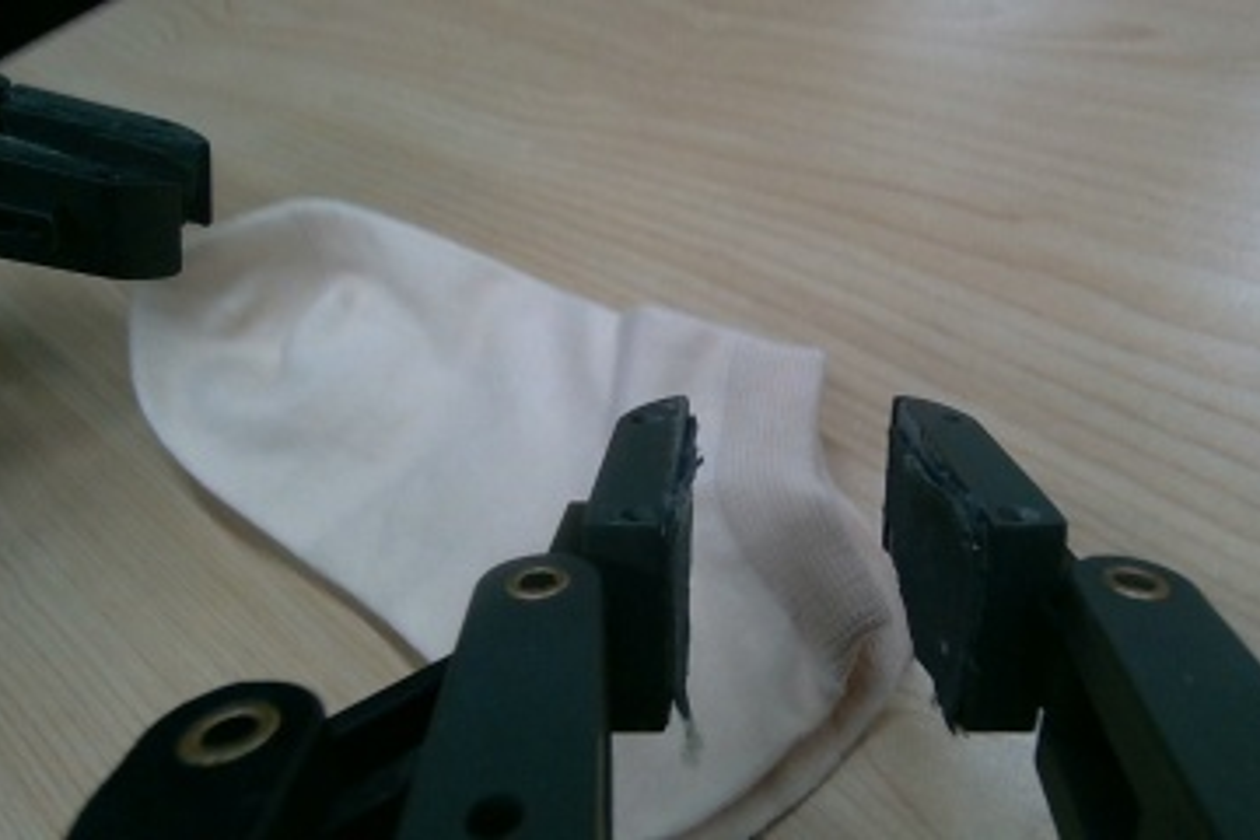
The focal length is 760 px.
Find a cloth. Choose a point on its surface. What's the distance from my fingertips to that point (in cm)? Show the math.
Where the fingertips would meet: at (790, 463), depth: about 11.2 cm
Cloth: at (390, 390), depth: about 18.5 cm
Ahead = object depth - fingertip depth = 18.5 - 11.2 = 7.3 cm
Right of the fingertips: about -9.2 cm
Down from the fingertips: about -1.4 cm
Total distance = sqrt(ahead^2 + right^2 + down^2) = sqrt(7.3^2 + (-9.2)^2 + (-1.4)^2) = 11.8 cm
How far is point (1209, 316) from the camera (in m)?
0.166
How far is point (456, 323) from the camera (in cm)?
19.2
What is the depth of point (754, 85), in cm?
24.8
